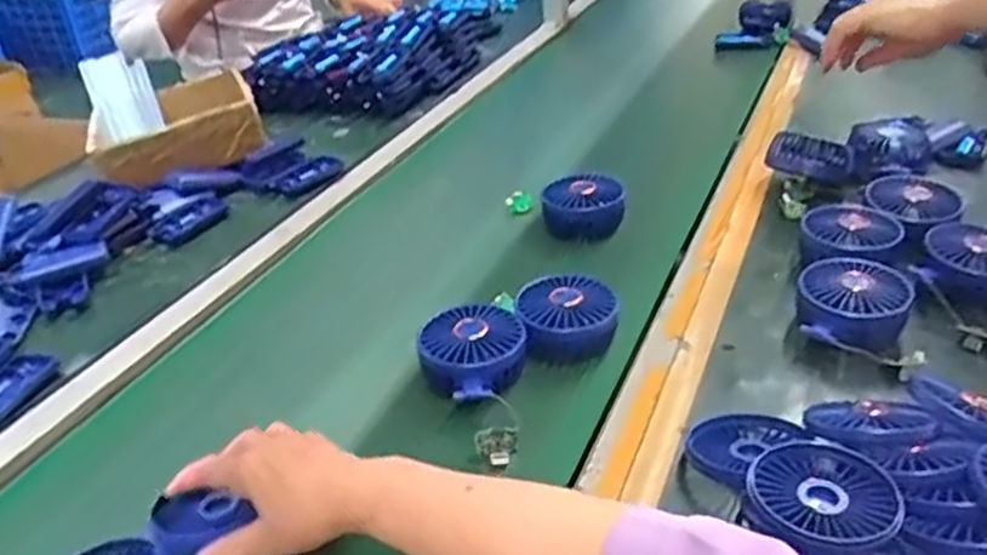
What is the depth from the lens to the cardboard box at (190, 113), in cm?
108.9
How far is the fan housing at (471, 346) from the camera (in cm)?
71.7
